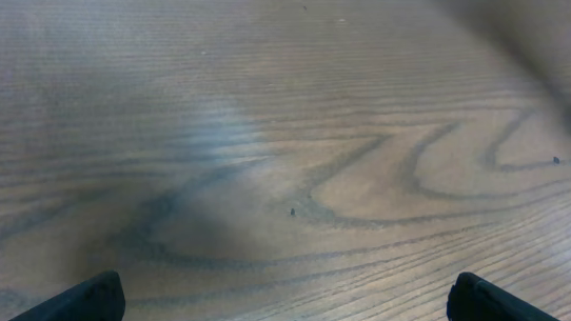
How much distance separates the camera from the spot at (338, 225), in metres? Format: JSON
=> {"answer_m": 0.244}
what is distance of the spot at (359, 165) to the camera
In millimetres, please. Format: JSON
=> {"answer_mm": 270}
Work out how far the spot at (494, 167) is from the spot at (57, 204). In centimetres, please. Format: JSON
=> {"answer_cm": 34.7}
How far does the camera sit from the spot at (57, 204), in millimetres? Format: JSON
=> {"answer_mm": 196}
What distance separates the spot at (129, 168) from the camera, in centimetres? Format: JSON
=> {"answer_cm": 21.6}
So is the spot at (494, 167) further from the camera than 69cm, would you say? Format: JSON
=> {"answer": false}
